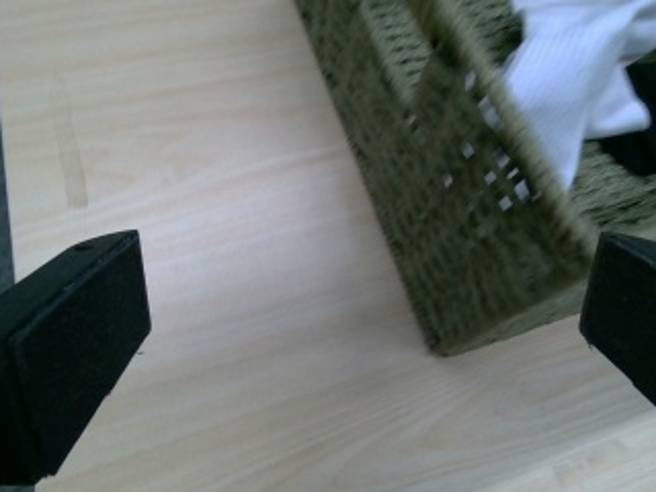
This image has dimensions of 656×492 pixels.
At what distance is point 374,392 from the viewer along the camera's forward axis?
204 mm

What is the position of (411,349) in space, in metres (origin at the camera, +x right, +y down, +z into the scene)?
(0.040, 0.050, 0.213)

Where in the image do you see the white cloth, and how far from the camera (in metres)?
(570, 70), 0.216 metres

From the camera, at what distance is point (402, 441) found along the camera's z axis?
197 mm

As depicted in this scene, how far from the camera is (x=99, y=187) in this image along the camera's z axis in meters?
0.230

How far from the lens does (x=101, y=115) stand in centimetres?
24.7

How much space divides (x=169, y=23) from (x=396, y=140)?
17.9 cm

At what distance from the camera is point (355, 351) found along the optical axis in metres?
0.210

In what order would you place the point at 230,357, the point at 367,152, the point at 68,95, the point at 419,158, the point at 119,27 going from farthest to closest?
the point at 119,27 > the point at 68,95 > the point at 367,152 > the point at 230,357 > the point at 419,158

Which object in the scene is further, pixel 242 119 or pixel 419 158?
pixel 242 119

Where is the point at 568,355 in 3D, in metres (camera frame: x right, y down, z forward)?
(0.120, 0.055, 0.219)

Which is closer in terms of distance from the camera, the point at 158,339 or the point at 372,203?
the point at 158,339

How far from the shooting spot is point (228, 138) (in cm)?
24.9

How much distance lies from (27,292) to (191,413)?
143 millimetres

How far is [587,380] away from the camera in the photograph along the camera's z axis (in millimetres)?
215

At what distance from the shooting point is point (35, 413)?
6.1 centimetres

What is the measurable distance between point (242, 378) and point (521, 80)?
0.199 m

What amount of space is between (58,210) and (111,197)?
0.085ft
